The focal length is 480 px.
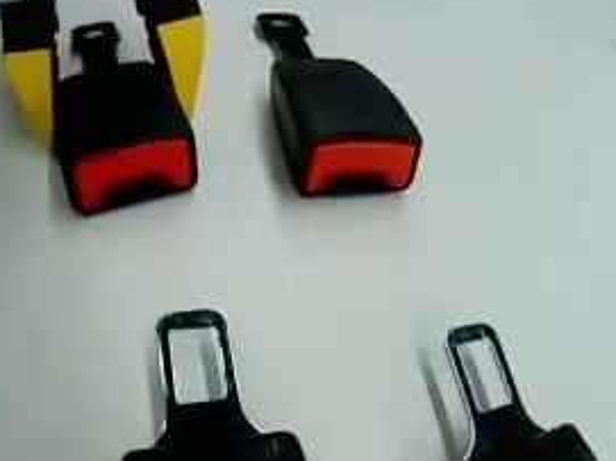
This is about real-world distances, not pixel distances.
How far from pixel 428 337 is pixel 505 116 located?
0.603 ft

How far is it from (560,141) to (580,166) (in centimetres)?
2.3

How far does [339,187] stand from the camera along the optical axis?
0.632ft

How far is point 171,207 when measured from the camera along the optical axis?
185 millimetres

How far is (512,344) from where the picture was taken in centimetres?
17.4

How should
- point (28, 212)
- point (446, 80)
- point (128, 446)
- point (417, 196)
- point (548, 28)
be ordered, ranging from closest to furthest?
point (128, 446), point (28, 212), point (417, 196), point (446, 80), point (548, 28)

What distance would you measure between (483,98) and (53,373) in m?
0.287

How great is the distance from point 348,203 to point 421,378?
0.080 metres

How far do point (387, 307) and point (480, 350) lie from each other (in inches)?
1.48

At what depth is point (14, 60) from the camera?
16.0cm

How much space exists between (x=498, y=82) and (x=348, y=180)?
0.196 m

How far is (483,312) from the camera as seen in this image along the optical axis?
0.181 meters

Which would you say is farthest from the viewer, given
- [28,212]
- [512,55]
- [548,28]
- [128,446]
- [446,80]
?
[548,28]

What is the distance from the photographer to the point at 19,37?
0.158 meters

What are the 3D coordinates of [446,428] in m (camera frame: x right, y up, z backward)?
(0.049, -0.063, -0.147)

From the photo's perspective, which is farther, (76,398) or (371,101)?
(371,101)

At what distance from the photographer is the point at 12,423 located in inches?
4.63

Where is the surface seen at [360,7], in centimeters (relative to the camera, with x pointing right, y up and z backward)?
(4.7, 17.1, -34.3)

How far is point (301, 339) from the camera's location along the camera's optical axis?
158mm

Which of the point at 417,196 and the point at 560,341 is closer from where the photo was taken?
the point at 560,341

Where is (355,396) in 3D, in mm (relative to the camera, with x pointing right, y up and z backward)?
(17, -52, -148)

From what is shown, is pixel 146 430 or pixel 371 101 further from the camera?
pixel 371 101

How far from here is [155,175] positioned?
173 millimetres
